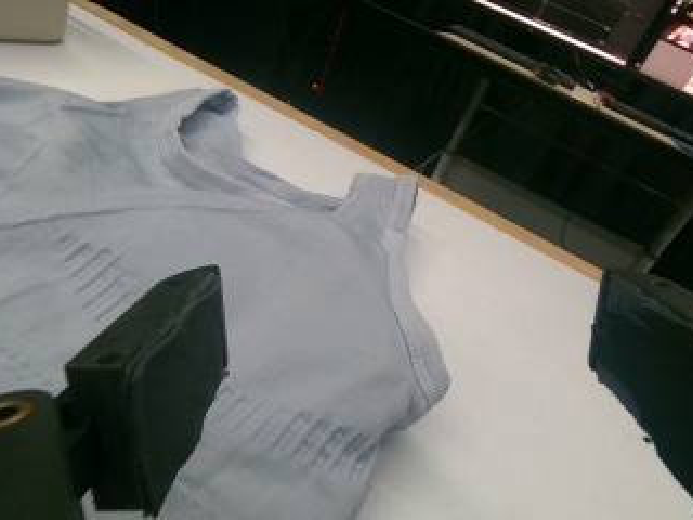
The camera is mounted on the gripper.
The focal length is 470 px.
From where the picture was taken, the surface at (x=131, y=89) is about 37.7 cm away.
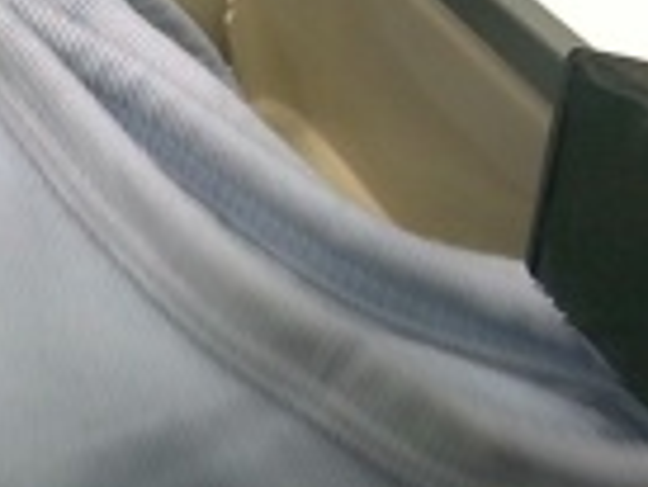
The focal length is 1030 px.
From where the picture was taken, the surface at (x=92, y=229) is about 14.9 cm away.
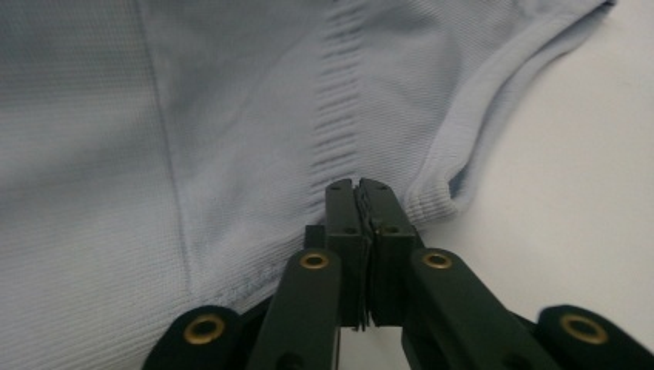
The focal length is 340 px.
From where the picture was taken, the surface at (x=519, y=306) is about 10.4 cm away.
